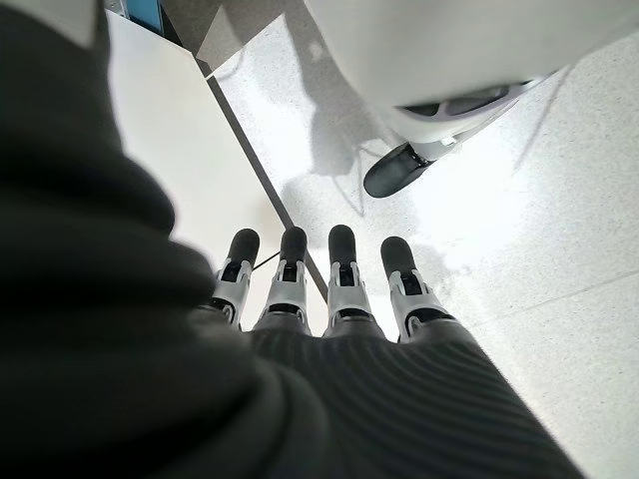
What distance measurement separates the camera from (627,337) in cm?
46.3

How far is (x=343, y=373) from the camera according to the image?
61mm

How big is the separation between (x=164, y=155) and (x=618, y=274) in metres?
0.70

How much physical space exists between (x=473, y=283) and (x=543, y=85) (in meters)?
0.33

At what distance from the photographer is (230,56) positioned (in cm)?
57.7

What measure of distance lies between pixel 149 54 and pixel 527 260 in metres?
0.68

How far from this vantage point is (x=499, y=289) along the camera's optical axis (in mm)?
514

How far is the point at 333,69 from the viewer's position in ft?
1.75

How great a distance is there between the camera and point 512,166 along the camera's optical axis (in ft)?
1.56

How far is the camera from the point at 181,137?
409 mm

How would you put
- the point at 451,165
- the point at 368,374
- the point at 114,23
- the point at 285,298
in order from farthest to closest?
the point at 451,165 → the point at 114,23 → the point at 285,298 → the point at 368,374

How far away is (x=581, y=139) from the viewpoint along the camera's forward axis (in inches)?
17.27

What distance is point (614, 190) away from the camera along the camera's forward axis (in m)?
0.44

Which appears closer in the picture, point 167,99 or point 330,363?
point 330,363

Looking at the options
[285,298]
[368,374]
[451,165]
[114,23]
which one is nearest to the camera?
[368,374]

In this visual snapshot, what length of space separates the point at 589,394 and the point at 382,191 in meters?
0.50

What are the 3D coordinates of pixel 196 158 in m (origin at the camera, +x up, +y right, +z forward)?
(0.116, -0.136, 0.417)

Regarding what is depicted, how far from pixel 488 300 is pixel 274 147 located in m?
0.49

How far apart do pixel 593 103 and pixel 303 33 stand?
1.549 ft

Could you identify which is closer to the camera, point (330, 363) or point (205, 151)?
point (330, 363)

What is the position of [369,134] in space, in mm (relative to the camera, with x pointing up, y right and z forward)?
(192, 138, 535)

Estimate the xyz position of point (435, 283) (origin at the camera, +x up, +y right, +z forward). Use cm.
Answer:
(-8.0, 26.3, 54.6)

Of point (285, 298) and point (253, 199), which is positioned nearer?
point (285, 298)
